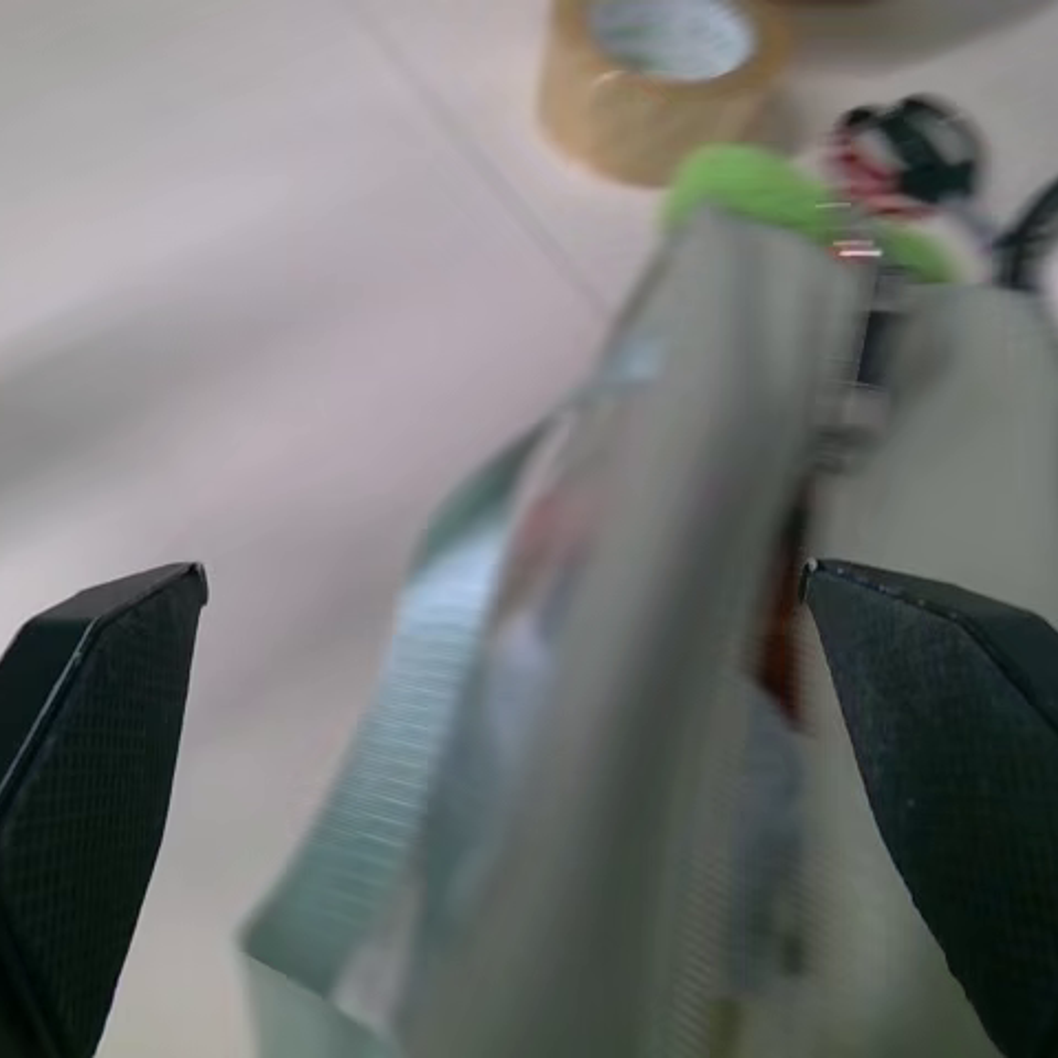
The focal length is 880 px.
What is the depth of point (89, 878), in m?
0.069
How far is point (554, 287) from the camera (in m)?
0.349
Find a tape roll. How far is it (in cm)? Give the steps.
Pixel: (660, 67)
Endpoints: (541, 93), (770, 93)
Span in pixels = 770 − 541 = 229 px
Real span ≈ 9.8 cm
Distance = focal length × real span / span in pixels = 880 × 9.8 / 229 = 37.7 cm
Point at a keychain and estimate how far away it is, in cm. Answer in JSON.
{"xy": [909, 155], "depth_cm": 39.8}
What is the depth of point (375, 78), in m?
0.405
